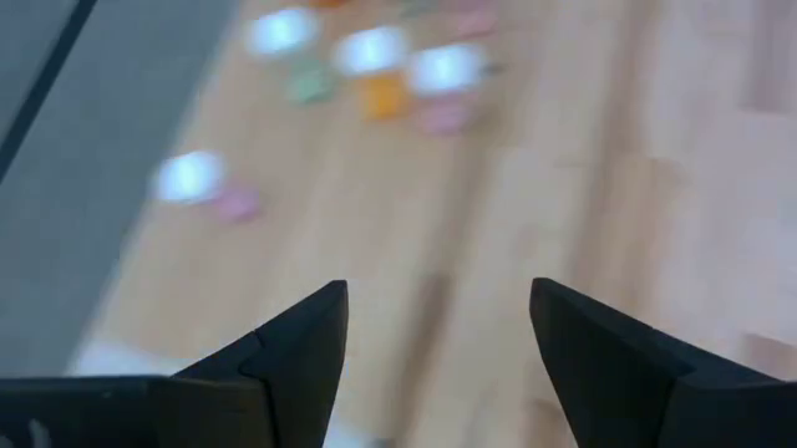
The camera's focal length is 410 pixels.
(1) Q: lateral offset of the white cap at pixel (x=446, y=67) from the end effector's fingertips.
Solution: Just about 1.3cm to the right.
(2) Is the small orange medicine bottle at pixel (x=371, y=51) within a radius of 8.7cm around the gripper fingertips? Reply YES or NO.
Solution: NO
(3) In the end effector's frame, where vertically is the white cap at pixel (x=446, y=67) compared with the gripper's line of pointing?
Solution: Target offset 6.2cm up.
